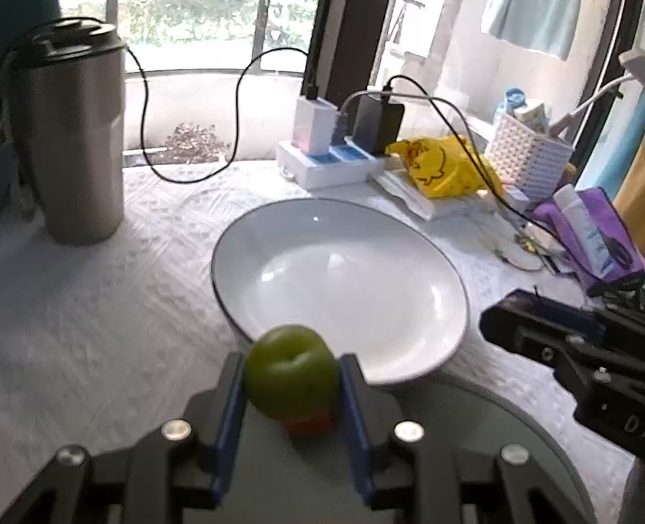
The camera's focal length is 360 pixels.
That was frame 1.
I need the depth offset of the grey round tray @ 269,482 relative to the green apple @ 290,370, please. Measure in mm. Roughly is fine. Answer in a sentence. My estimate is 45 mm.
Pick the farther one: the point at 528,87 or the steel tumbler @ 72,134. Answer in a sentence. I'd go with the point at 528,87.
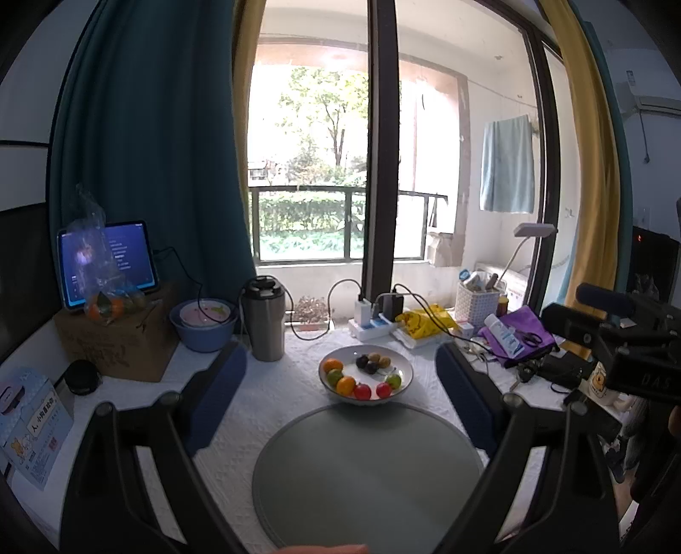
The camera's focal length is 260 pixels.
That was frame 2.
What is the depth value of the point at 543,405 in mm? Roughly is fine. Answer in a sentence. It's 336 mm away.
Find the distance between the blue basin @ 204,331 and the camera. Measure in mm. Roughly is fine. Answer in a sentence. The camera is 471 mm from the blue basin @ 204,331.
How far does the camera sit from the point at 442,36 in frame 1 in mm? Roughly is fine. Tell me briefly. Maybe 1762 mm.
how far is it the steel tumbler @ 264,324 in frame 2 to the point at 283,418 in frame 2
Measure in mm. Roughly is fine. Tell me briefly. Roughly 186 mm.
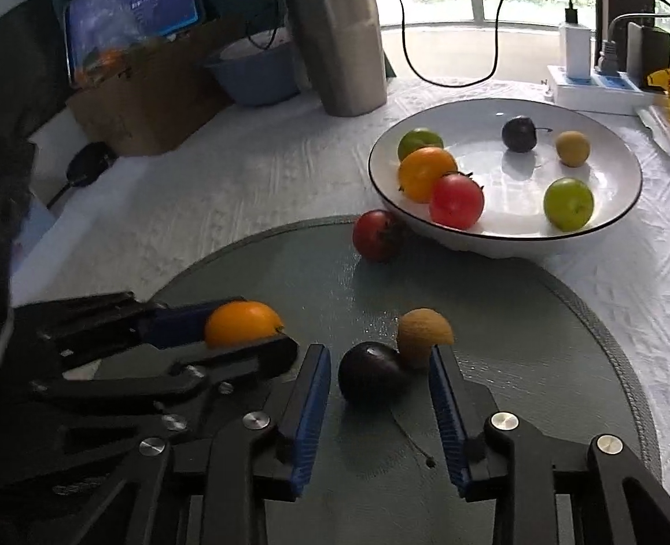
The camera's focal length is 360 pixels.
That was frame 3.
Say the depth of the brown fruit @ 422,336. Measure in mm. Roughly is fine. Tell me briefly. Roughly 135 mm from the viewpoint.
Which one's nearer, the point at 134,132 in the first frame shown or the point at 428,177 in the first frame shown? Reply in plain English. Going with the point at 428,177 in the first frame shown.
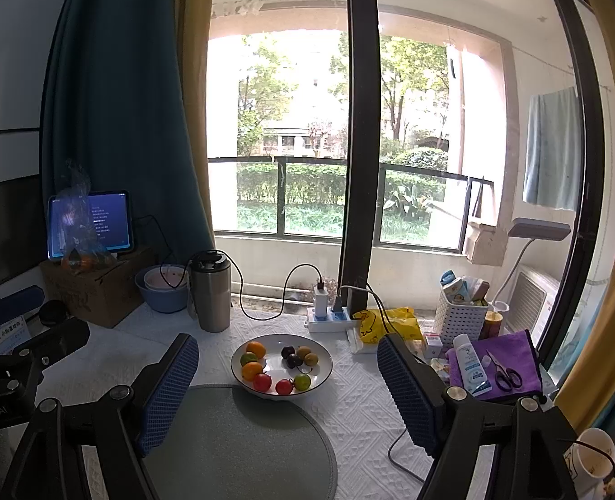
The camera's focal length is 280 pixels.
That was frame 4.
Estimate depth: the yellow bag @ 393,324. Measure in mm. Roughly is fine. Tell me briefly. Close to 523 mm.
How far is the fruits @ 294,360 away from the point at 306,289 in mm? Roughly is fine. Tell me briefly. 1595 mm
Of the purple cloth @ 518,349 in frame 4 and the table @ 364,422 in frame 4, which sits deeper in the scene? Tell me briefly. The purple cloth, I'd say.
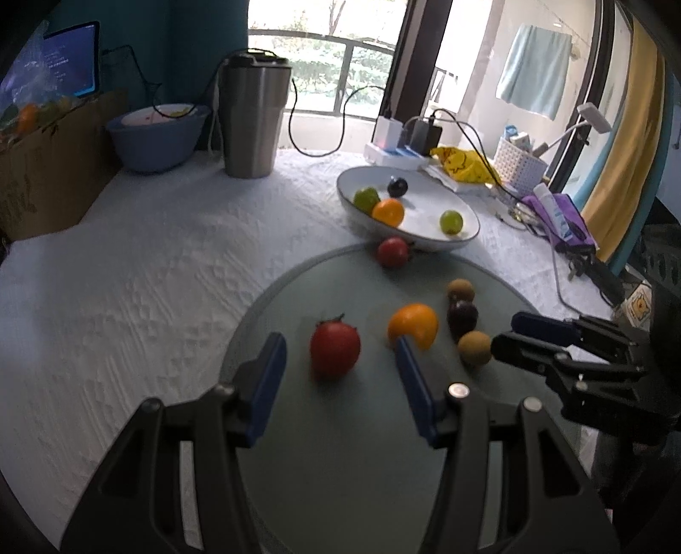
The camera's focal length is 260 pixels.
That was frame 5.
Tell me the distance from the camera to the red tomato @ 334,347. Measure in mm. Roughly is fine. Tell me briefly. Roughly 139 mm.
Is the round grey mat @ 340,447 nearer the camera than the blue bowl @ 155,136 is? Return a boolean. True
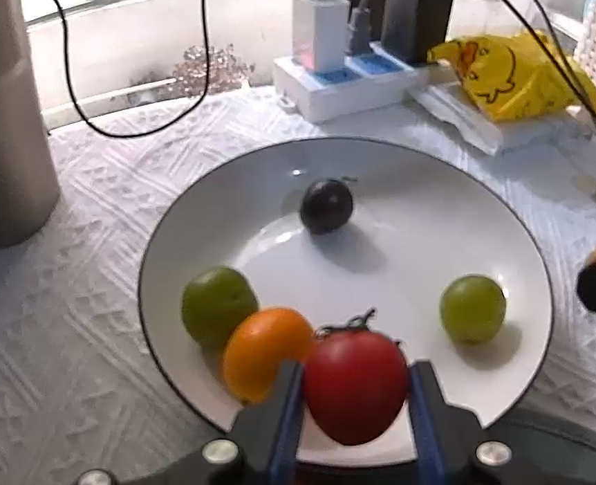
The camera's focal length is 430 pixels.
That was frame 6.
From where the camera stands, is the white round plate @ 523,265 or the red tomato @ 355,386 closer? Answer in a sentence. It's the red tomato.
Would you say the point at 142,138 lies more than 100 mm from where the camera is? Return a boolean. True
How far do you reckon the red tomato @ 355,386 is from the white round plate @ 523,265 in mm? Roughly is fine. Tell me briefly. About 116 mm apart.
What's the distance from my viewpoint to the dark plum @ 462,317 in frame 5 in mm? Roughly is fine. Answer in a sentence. The camera is 180 mm from the dark plum @ 462,317 in frame 5.
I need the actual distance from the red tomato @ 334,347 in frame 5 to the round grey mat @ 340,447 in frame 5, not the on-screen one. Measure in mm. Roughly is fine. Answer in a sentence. I get 58 mm.
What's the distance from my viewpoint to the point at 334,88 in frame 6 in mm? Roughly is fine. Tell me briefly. Depth: 287 mm.
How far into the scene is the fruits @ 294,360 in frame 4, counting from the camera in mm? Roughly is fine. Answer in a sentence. It's about 467 mm away.
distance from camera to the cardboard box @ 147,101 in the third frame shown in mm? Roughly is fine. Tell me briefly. Maybe 363 mm.
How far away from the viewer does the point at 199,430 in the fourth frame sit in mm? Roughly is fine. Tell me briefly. Looks like 318 mm.
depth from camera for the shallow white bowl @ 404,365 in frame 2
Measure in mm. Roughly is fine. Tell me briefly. Roughly 479 mm.
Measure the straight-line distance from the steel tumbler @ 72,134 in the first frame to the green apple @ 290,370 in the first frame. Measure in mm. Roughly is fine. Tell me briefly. Roughly 206 mm.
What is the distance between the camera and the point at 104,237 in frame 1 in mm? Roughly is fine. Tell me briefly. Roughly 245 mm.
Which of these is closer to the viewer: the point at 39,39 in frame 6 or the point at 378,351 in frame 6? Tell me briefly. The point at 378,351 in frame 6, it seems.
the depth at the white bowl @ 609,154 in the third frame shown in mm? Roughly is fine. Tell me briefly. Approximately 177 mm.
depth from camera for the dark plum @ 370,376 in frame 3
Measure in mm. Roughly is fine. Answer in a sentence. The camera is 127 mm from the dark plum @ 370,376 in frame 3.
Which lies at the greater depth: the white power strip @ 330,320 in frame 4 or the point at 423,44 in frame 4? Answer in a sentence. That would be the point at 423,44 in frame 4.
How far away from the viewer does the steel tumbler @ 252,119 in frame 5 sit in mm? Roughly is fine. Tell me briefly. Close to 253 mm.
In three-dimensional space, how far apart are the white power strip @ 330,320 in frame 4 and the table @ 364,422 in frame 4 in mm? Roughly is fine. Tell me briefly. Just about 270 mm.
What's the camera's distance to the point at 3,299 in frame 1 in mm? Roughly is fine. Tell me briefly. Approximately 175 mm.
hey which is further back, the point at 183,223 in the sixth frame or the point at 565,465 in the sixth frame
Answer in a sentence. That's the point at 183,223 in the sixth frame.
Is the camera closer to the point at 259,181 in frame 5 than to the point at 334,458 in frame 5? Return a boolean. False
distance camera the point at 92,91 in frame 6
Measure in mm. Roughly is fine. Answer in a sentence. The camera is 1560 mm from the point at 92,91 in frame 6.
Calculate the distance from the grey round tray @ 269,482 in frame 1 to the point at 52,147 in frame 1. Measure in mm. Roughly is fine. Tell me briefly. Roughly 240 mm in a straight line.
